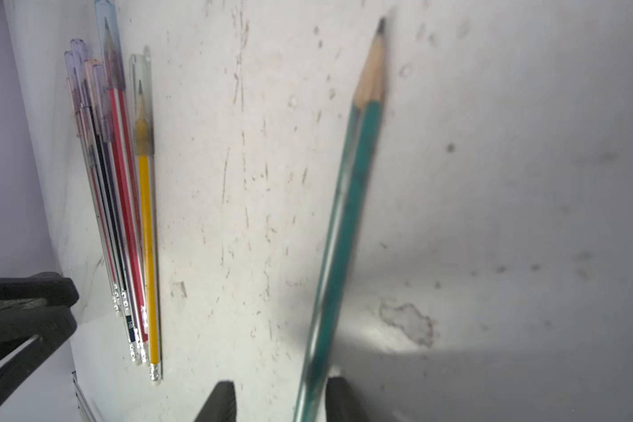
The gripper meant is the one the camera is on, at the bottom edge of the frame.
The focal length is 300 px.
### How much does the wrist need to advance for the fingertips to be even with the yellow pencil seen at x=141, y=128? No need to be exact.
4 in

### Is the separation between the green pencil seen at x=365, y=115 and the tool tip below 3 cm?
No

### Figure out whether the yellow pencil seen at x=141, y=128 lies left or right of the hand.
Left

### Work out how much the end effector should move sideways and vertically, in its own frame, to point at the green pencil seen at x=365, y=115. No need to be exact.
1 in to the right; 3 in up

